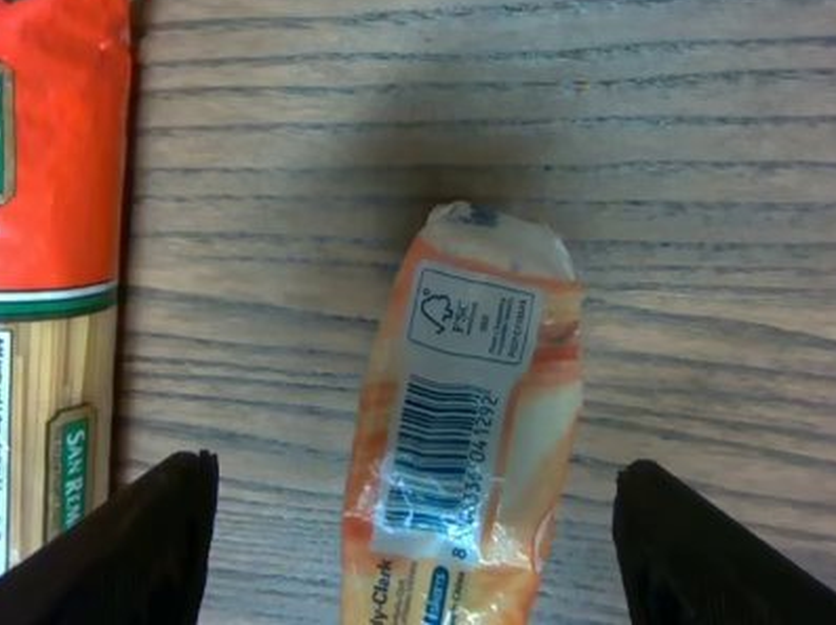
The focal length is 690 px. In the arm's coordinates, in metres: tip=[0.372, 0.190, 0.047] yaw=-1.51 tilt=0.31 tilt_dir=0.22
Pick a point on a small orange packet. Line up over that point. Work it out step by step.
Small orange packet: pixel (464, 419)
Spot straight below the gripper: (414, 489)
Gap right in the picture ≈ 0.007 m
Gap up in the picture ≈ 0.011 m
Picture right, in the arm's axes = (cos(yaw), sin(yaw)) = (cos(-1.51), sin(-1.51)) = (0.061, -0.998)
Picture up, in the arm's axes = (-sin(yaw), cos(yaw)) = (0.998, 0.061)
Move = gap right · picture right + gap up · picture up = 0.007 · (0.061, -0.998) + 0.011 · (0.998, 0.061) = (0.011, -0.006) m
Goal = tip + move = (0.372, 0.190) + (0.011, -0.006) = (0.383, 0.184) m
Distance to move = √(0.011² + (-0.006)²) = 0.013 m
Already lined up (within 0.02 m)? 0.013 < 0.02, so yes
